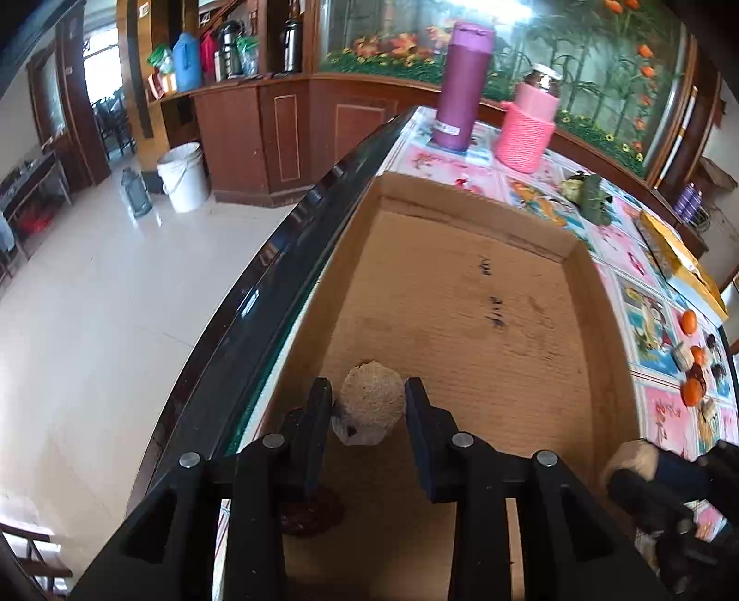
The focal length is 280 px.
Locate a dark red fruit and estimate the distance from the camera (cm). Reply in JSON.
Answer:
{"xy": [311, 511], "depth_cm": 10.2}

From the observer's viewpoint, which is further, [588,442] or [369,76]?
[369,76]

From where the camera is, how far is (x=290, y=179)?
4.540 feet

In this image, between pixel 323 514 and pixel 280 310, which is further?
pixel 280 310

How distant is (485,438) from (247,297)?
0.178 metres

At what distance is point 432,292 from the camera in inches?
7.66

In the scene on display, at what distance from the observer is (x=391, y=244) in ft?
0.724

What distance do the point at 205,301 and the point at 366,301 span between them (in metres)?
1.129

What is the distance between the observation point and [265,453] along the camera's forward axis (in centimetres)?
7.1

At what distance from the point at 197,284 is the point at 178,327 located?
23.3cm

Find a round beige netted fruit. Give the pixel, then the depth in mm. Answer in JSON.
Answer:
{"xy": [372, 403], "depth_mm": 115}

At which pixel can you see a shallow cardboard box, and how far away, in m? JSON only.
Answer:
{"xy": [462, 301], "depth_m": 0.192}

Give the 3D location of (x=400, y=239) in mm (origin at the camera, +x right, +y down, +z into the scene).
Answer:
(27, -58, 226)

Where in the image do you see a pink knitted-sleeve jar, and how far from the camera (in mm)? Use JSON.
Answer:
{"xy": [529, 125], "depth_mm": 300}

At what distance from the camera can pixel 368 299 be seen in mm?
187

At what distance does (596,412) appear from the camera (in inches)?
5.67

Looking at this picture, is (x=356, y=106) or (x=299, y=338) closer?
(x=299, y=338)

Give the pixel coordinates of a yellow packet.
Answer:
[679, 264]

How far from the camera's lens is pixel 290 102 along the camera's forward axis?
3.366 feet

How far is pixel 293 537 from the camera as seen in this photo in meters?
0.100

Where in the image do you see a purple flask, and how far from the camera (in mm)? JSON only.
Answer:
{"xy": [464, 83], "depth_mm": 291}

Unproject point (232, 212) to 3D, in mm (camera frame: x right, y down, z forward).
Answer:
(-776, -564, 1427)

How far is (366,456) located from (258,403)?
0.066 m
